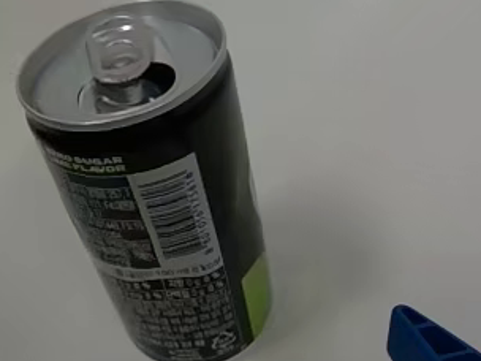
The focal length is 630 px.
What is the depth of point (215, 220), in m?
0.158
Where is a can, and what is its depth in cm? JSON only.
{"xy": [146, 138], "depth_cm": 13.6}
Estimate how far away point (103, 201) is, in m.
0.150
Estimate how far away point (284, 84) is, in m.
0.300
